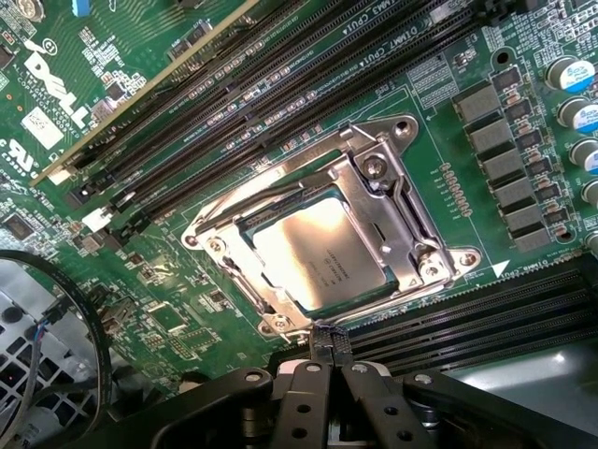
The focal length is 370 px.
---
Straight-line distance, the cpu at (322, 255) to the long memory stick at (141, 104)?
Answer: roughly 8.3 centimetres
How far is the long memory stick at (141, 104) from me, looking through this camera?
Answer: roughly 12.4 centimetres
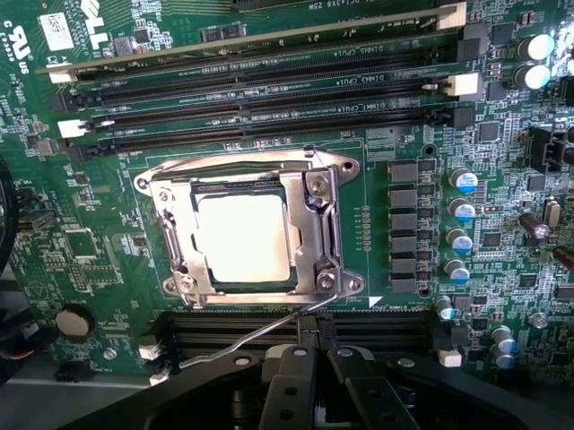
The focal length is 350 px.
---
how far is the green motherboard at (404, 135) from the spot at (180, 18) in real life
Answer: roughly 9.8 centimetres
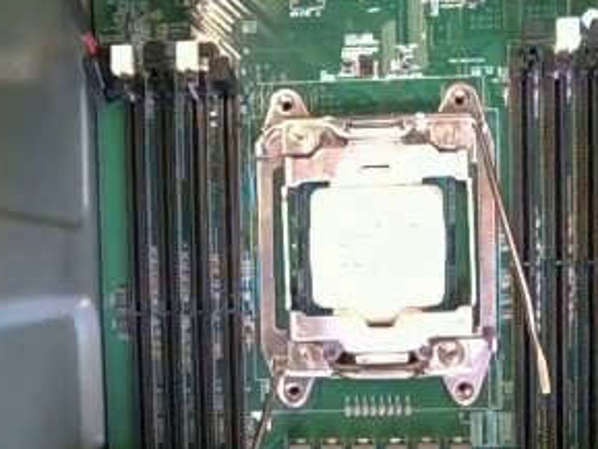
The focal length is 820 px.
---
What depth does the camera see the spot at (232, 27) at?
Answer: roughly 27.3 centimetres
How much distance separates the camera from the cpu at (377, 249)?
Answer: roughly 25.8 centimetres
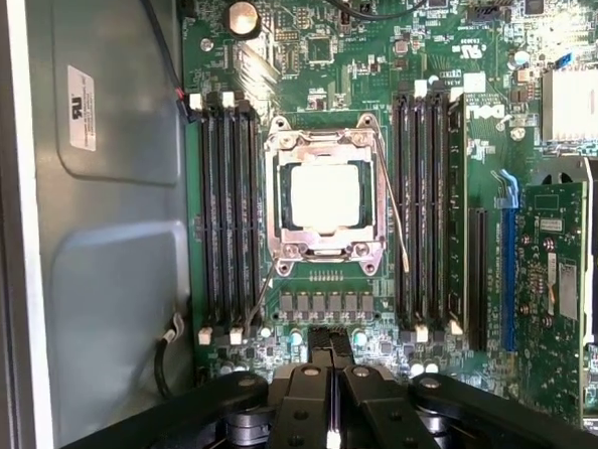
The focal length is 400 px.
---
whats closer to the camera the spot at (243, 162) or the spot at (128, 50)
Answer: the spot at (128, 50)
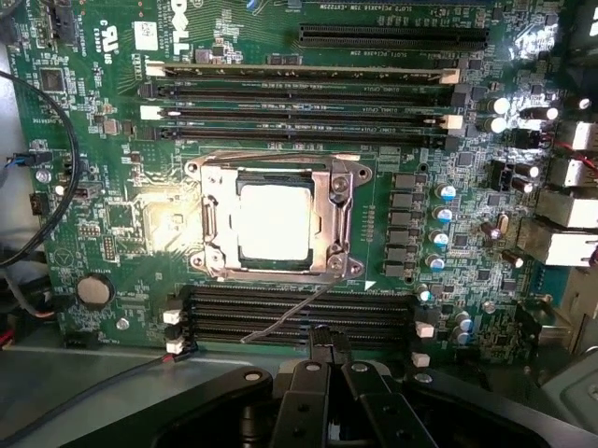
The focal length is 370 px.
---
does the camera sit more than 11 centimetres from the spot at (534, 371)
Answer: yes
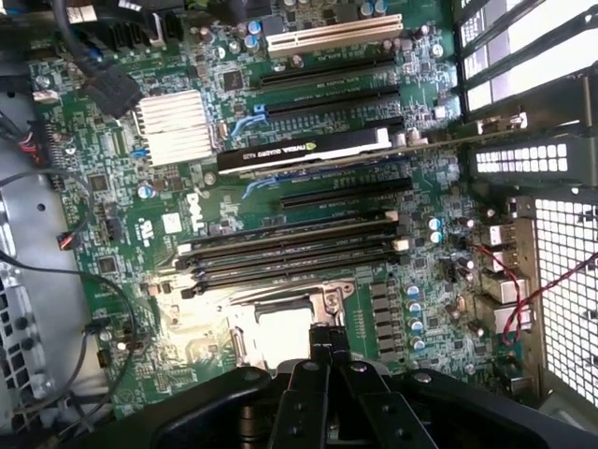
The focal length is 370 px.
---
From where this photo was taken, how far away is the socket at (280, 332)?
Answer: roughly 26.1 centimetres
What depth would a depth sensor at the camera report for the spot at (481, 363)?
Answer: roughly 27.2 centimetres
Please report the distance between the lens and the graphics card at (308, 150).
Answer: roughly 18.2 centimetres
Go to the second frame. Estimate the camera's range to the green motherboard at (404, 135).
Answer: roughly 13.8 centimetres
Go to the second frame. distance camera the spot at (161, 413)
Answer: roughly 7.6 centimetres
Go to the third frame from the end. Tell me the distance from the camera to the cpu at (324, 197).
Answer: roughly 24.8 centimetres
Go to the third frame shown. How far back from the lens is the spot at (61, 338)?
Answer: roughly 24.0 centimetres
